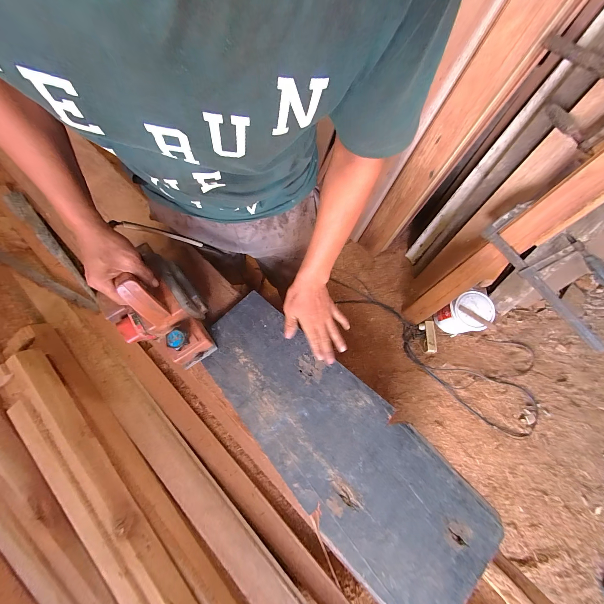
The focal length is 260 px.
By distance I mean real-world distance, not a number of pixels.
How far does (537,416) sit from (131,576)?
5.371ft

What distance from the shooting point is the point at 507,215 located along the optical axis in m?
0.881

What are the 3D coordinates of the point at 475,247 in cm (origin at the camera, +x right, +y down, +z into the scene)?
(68.3, -21.4, 101.1)

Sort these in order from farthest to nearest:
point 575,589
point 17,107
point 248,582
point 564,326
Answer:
point 564,326 > point 575,589 > point 248,582 > point 17,107

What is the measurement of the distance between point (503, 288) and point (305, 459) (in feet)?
4.507

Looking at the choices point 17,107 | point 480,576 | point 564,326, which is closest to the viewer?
point 17,107

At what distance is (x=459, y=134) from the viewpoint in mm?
952

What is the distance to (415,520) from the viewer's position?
1.597 feet

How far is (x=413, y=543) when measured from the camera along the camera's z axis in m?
0.478

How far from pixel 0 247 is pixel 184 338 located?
0.665 metres

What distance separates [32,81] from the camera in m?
0.207

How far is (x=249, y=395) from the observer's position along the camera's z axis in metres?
0.529

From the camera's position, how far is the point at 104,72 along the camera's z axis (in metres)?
0.194

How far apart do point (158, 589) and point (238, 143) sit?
754 millimetres

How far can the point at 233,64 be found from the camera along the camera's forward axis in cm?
18.5

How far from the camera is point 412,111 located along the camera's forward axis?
0.290 m

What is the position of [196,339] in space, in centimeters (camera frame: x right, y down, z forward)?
(-20.6, 7.3, 50.3)

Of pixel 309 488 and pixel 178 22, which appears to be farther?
pixel 309 488

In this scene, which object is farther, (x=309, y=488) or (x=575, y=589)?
(x=575, y=589)

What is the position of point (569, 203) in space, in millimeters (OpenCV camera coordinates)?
(796, -293, 763)

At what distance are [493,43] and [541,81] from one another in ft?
0.854

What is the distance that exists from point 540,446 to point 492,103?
1476mm

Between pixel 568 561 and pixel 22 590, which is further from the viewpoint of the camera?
pixel 568 561
